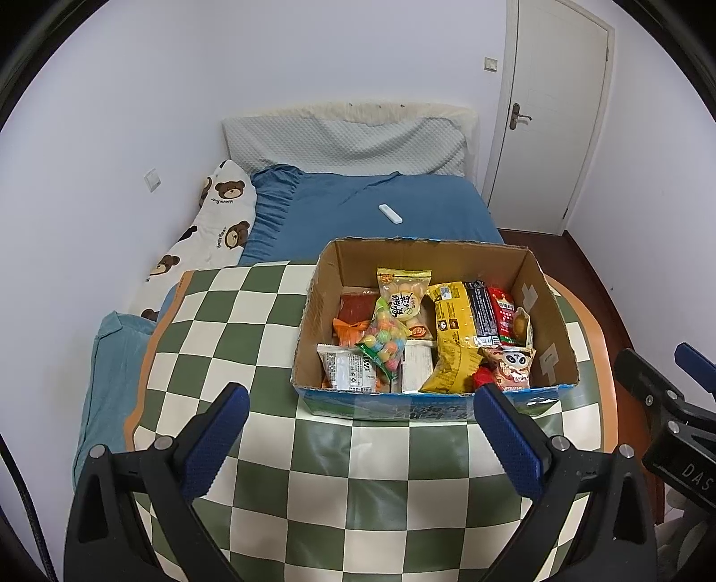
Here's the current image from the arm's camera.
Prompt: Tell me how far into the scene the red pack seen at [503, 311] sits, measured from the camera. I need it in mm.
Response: 412 mm or so.

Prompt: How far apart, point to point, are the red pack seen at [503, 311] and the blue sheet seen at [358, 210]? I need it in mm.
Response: Somewhere around 1034 mm.

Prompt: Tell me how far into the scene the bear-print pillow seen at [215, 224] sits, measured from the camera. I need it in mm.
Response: Maybe 1127 mm.

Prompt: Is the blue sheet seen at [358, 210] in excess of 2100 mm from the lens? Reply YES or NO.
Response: NO

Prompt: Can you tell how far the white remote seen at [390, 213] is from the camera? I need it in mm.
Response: I'd say 1262 mm.

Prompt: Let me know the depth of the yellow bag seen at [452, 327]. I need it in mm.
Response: 387 mm or so.

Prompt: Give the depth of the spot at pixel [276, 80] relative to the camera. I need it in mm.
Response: It's 1138 mm away.

